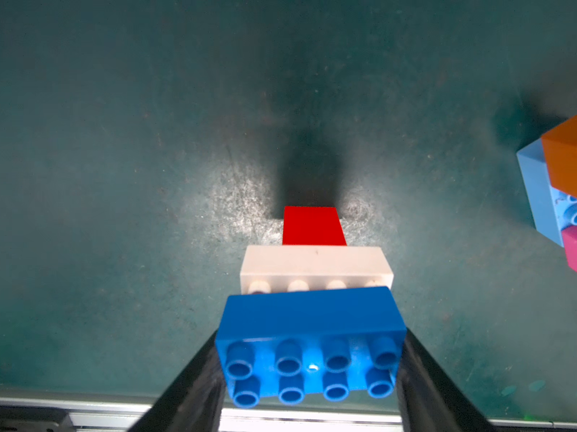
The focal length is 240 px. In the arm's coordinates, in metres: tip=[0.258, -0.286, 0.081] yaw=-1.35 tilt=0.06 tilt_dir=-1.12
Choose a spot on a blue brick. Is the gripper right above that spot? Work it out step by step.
Blue brick: pixel (310, 317)
Spot straight below the gripper: (309, 348)
Offset right in the picture ≈ 0.000 m
Offset up in the picture ≈ 0.023 m
Picture right, in the arm's axes = (cos(yaw), sin(yaw)) = (cos(-1.35), sin(-1.35)) = (0.219, -0.976)
Picture up, in the arm's axes = (-sin(yaw), cos(yaw)) = (0.976, 0.219)
Move = offset right * picture right + offset up * picture up = 0.000 * (0.219, -0.976) + 0.023 * (0.976, 0.219) = (0.022, 0.005) m
New position = tip + move = (0.258, -0.286) + (0.022, 0.005) = (0.280, -0.281) m
Length of the move = sqrt(0.022^2 + 0.005^2) = 0.023 m
Lined up (within 0.02 m)? 0.023 >= 0.02, so no
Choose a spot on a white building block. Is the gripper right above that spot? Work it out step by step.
White building block: pixel (314, 265)
Spot straight below the gripper: (309, 348)
Offset right in the picture ≈ 0.003 m
Offset up in the picture ≈ 0.024 m
Picture right, in the arm's axes = (cos(yaw), sin(yaw)) = (cos(-1.35), sin(-1.35)) = (0.219, -0.976)
Picture up, in the arm's axes = (-sin(yaw), cos(yaw)) = (0.976, 0.219)
Move = offset right * picture right + offset up * picture up = 0.003 * (0.219, -0.976) + 0.024 * (0.976, 0.219) = (0.024, 0.002) m
New position = tip + move = (0.258, -0.286) + (0.024, 0.002) = (0.282, -0.284) m
Length of the move = sqrt(0.024^2 + 0.002^2) = 0.024 m
Lined up (within 0.02 m)? 0.024 >= 0.02, so no
